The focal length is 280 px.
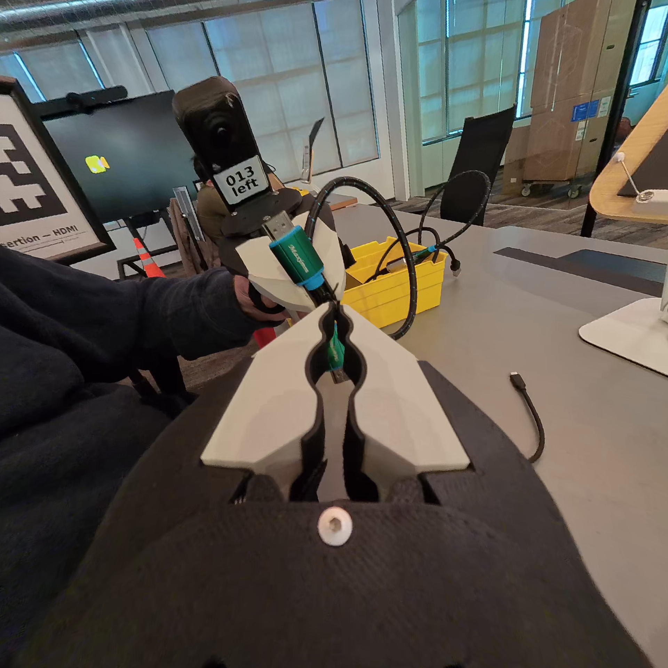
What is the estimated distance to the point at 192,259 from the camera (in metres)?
2.083

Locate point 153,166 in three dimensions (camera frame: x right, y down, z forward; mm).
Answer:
(-1929, -1791, 2997)

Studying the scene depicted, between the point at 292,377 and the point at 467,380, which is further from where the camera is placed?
the point at 467,380

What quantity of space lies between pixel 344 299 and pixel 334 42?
5.644m

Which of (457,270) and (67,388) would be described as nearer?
(67,388)

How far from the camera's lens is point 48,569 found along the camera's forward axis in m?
0.161

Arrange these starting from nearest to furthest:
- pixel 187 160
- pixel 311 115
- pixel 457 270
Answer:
1. pixel 457 270
2. pixel 187 160
3. pixel 311 115

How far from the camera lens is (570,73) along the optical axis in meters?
2.684

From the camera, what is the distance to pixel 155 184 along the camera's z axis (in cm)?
306.5

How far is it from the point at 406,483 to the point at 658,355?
0.467m

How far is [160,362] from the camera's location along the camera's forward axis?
43.4cm

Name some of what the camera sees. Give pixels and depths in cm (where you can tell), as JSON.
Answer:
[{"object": "thin black cable", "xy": [538, 423]}, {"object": "grey table", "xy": [506, 289], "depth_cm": 54.8}]

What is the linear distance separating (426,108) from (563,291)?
18.316 feet

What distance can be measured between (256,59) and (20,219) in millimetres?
5092

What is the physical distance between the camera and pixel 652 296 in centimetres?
43.5

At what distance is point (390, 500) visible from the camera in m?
0.058

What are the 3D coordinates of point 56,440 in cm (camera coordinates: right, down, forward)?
(-20.5, 7.9, 20.8)

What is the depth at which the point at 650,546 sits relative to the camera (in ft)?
0.674
